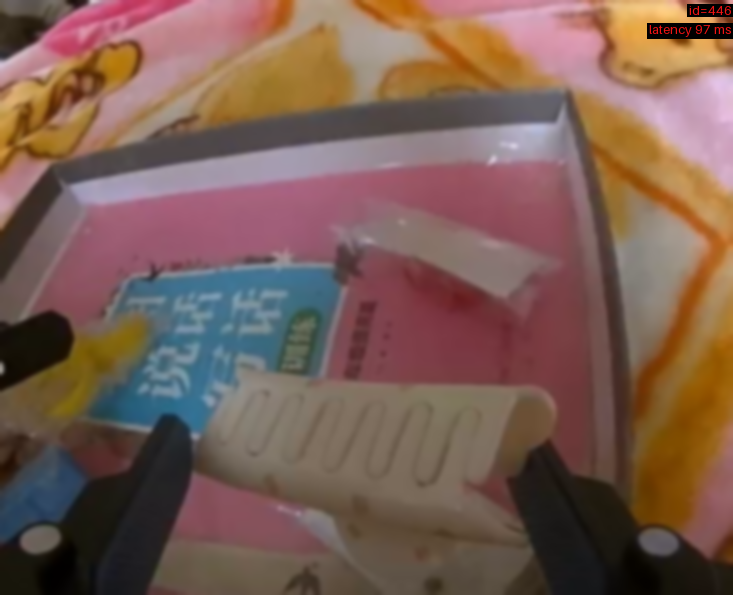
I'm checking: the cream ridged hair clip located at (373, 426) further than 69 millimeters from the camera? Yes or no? Yes.
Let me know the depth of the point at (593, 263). About 188 millimeters.
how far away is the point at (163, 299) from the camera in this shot About 255 millimeters.
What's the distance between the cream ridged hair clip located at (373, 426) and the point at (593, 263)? About 125 millimeters.
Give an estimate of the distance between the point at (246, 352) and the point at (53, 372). About 86 millimeters.
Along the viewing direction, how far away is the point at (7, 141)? About 442 millimeters.
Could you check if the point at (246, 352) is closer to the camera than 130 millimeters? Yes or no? No.
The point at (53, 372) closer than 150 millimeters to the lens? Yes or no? No.
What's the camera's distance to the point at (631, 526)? About 78 millimeters.
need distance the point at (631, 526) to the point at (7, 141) About 556 millimeters.
